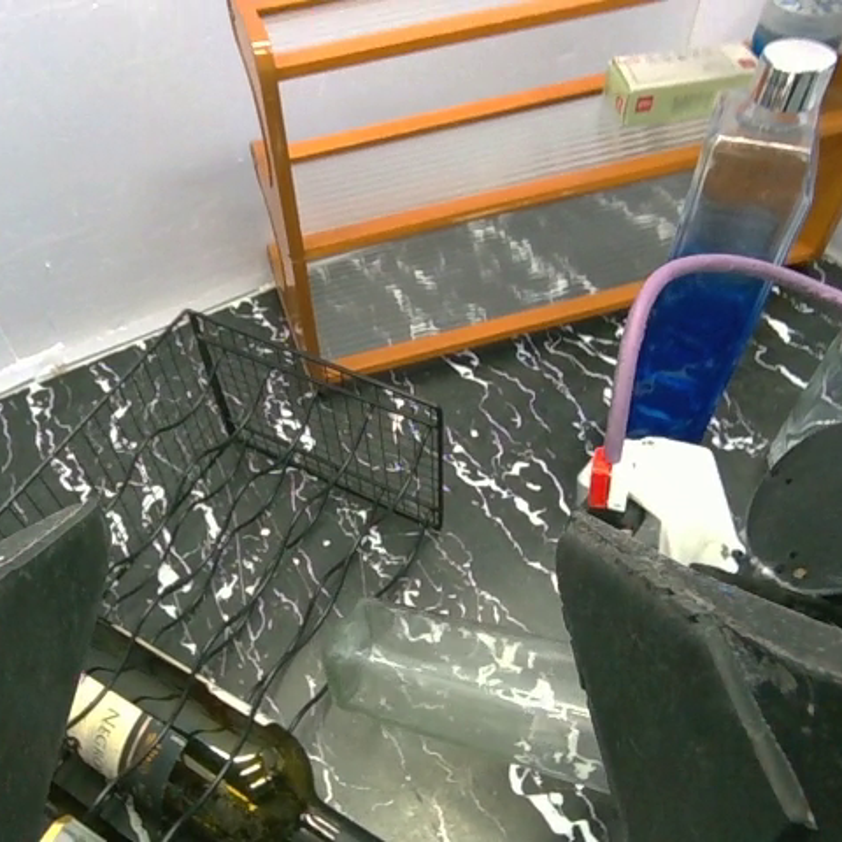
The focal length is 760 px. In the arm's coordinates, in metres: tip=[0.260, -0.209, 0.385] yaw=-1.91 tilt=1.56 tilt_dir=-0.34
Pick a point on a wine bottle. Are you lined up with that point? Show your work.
Wine bottle: pixel (164, 732)
Spot straight below the gripper: below the image
Gap right in the image ≈ -0.112 m
Gap up in the image ≈ 0.051 m
Image right, in the arm's axes = (cos(yaw), sin(yaw)) = (cos(-1.91), sin(-1.91)) = (-0.333, -0.943)
Image up, in the arm's axes = (-sin(yaw), cos(yaw)) = (0.943, -0.333)
Move = gap right · image right + gap up · image up = -0.112 · (-0.333, -0.943) + 0.051 · (0.943, -0.333) = (0.085, 0.089) m
Goal = tip + move = (0.260, -0.209) + (0.085, 0.089) = (0.345, -0.120) m
Length of the move = √(0.085² + 0.089²) = 0.123 m
Lined up (within 0.02 m)? 0.123 ≥ 0.02, so no
